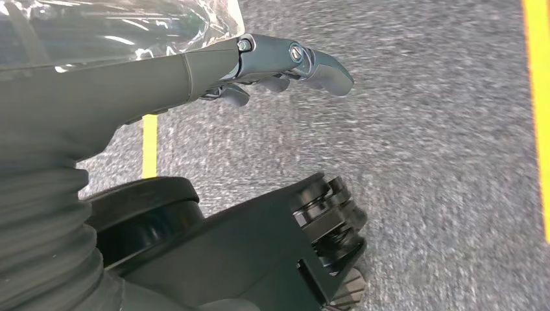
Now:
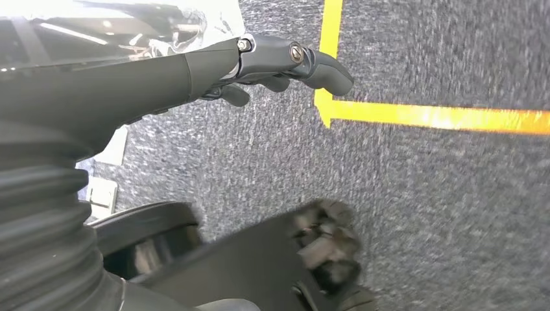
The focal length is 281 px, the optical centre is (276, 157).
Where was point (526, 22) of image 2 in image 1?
out of view
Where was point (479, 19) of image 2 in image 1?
out of view
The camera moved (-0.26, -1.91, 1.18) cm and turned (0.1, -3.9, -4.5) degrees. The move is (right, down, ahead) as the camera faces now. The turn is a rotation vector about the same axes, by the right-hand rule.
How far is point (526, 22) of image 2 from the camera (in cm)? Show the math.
In image 1: out of view, so can't triangulate
Depth by eye ≈ 22.7 cm
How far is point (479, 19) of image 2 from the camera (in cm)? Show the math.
In image 1: out of view, so can't triangulate
Depth by eye ≈ 24.0 cm
